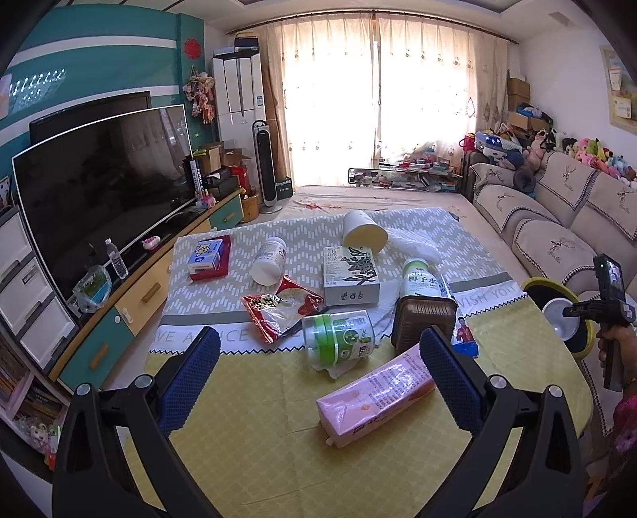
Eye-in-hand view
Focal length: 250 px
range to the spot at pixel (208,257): 40.1 cm
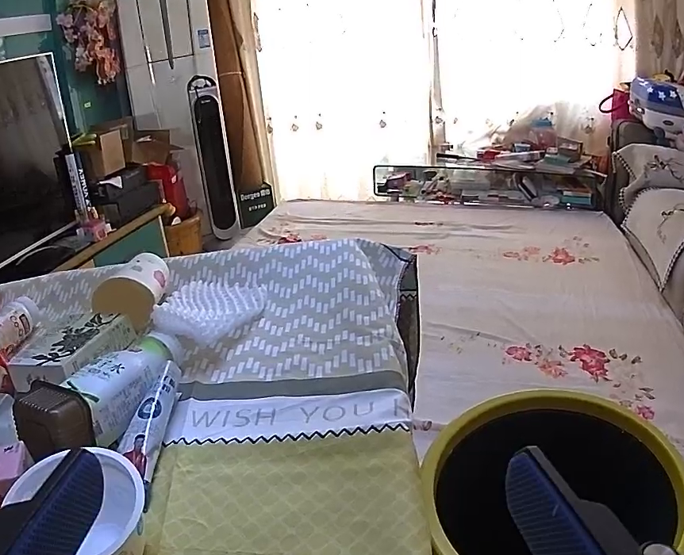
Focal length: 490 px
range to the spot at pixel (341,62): 270.8 cm
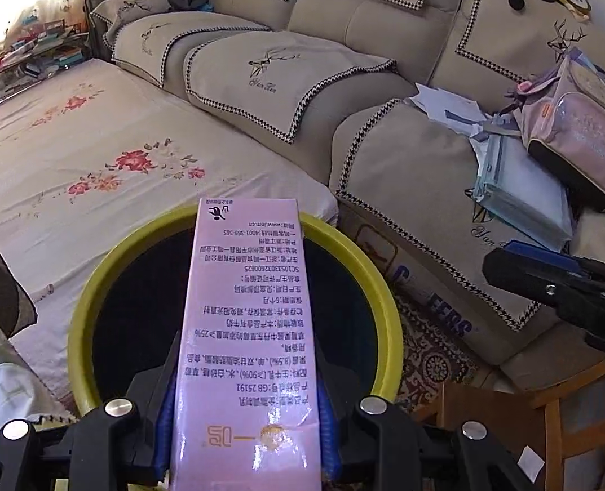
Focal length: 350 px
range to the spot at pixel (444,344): 94.9 cm
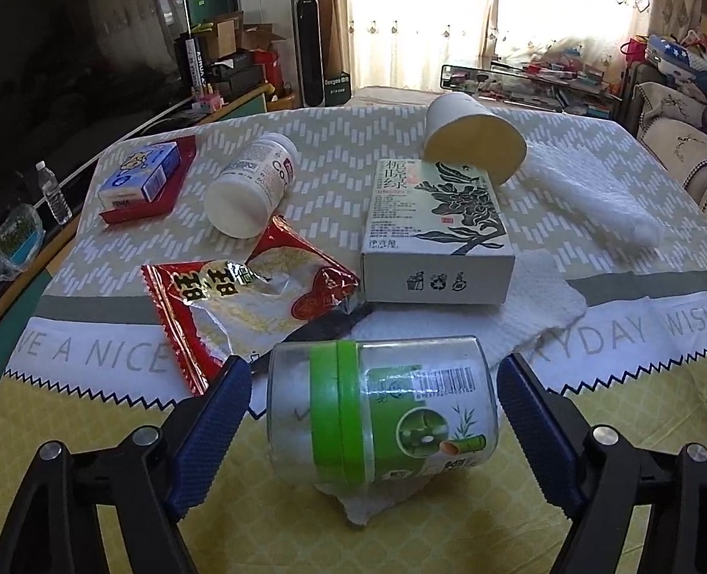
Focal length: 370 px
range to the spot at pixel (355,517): 11.7 cm
